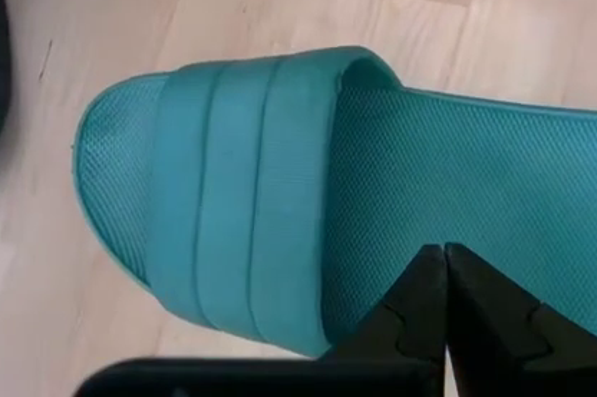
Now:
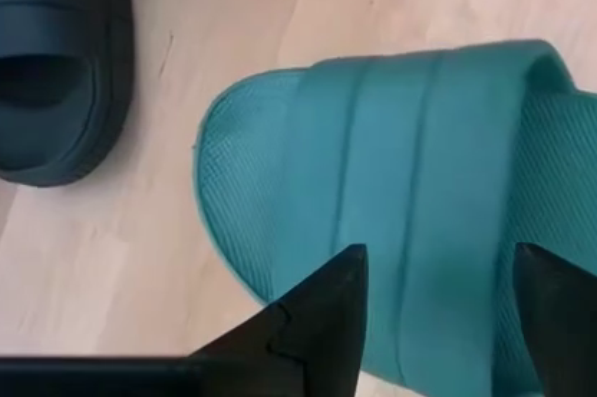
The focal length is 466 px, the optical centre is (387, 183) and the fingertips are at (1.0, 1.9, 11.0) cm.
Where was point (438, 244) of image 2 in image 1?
[276, 224]
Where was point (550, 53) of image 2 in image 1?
[369, 57]
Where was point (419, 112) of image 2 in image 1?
[262, 111]
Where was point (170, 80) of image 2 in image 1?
[50, 85]
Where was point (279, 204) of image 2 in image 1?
[152, 196]
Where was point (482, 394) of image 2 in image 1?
[317, 341]
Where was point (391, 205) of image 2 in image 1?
[240, 192]
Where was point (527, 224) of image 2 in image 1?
[362, 203]
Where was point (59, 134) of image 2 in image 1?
out of view
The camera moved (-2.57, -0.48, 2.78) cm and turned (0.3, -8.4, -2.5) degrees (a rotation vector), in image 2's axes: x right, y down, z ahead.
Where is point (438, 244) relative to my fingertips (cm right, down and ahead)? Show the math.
In image 1: (276, 224)
Lens distortion: small
Corrected for the turn = (276, 224) rotated by (-0.3, 8.4, 2.5) degrees = (345, 222)
Parallax in x = 345 - 438 = -93 px
Pixels from centre = 345 - 387 = -42 px
Depth = (focal length * move right - pixels from centre * move ahead) / parallax = (466 * (-2.57) - (-42) * 2.78) / (-93) = (-1197.62 - (-116.76)) / (-93) = -1080.86 / (-93) = 11.6 cm
Right of the camera = (x - centre x) * depth / focal length = (438 - 387) * 11.6 / 466 = 1.3 cm
Down from the camera = (y - centre y) * depth / focal length = (244 - 183) * 11.6 / 466 = 1.5 cm
Offset = (right, down, depth) - fingertips = (1.3, 1.5, 11.6) - (1.0, 1.9, 11.0) = (0.3, -0.4, 0.6) cm
Between the fingers? maybe
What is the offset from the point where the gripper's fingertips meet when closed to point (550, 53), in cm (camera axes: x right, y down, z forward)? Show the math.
In image 1: (369, 57)
Lens distortion: small
Corrected for the turn = (369, 57) rotated by (-0.3, 8.4, 2.5) degrees = (443, 60)
Parallax in x = 443 - 550 = -107 px
Pixels from centre = 443 - 387 = 56 px
Depth = (focal length * move right - pixels from centre * move ahead) / parallax = (466 * (-2.57) - 56 * 2.78) / (-107) = (-1197.62 - 155.68) / (-107) = -1353.3 / (-107) = 12.6 cm
Right of the camera = (x - centre x) * depth / focal length = (550 - 387) * 12.6 / 466 = 4.4 cm
Down from the camera = (y - centre y) * depth / focal length = (53 - 183) * 12.6 / 466 = -3.5 cm
Offset = (right, down, depth) - fingertips = (4.4, -3.5, 12.6) - (1.0, 1.9, 11.0) = (3.4, -5.4, 1.6) cm
Between the fingers? no
